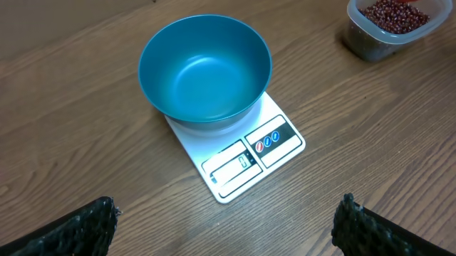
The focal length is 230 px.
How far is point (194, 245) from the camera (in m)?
0.30
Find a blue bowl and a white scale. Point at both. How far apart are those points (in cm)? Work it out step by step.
Blue bowl: pixel (204, 72), depth ≈ 35.8 cm
White scale: pixel (236, 153), depth ≈ 32.7 cm
Offset across the image ≈ 13.1 cm
Depth offset = 35.8 − 32.7 = 3.1 cm
Total distance = √(offset across the image² + depth offset²) = √(13.1² + 3.1²) = 13.5 cm
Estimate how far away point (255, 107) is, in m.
0.35
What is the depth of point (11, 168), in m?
0.34
